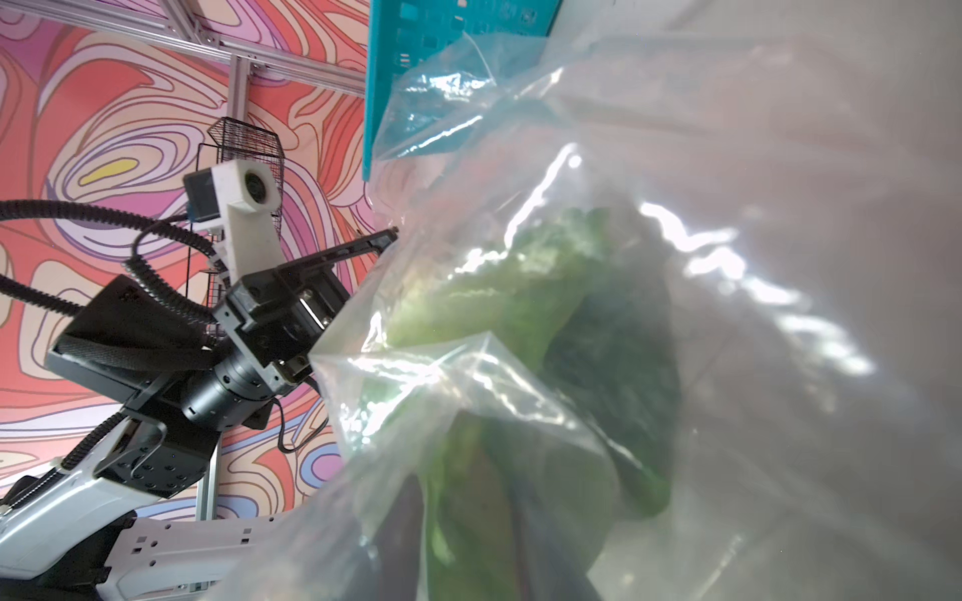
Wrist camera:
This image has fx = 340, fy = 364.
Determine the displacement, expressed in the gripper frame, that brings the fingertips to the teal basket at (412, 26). Move 28 millimetres left, 128 millimetres up and 149 millimetres forward.
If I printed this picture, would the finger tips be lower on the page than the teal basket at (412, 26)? Yes.
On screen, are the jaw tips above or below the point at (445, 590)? In the photo, the jaw tips are above the point at (445, 590).
